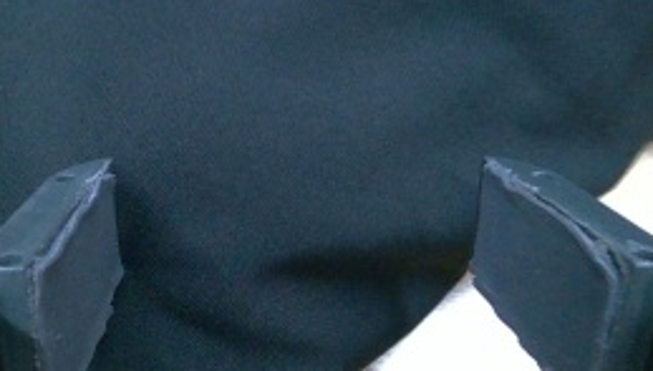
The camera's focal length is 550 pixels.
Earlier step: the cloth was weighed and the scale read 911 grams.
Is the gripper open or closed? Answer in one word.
Open

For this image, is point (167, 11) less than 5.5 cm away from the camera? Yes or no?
No.

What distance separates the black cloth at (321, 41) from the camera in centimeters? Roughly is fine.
Roughly 11 cm from the viewpoint.

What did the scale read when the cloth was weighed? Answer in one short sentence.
The scale read 911 grams.

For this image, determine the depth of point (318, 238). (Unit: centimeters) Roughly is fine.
The camera is 11 cm from point (318, 238).

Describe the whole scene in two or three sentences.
A dark, nearly black piece of fabric fills most of the view, with a bright white surface showing at the lower right. Two dark gripper fingers with worn-looking pads reach in from the left and right sides.

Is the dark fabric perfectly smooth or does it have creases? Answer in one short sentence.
The dark fabric has some soft creases in it.

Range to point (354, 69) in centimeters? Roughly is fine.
Its depth is about 12 cm.

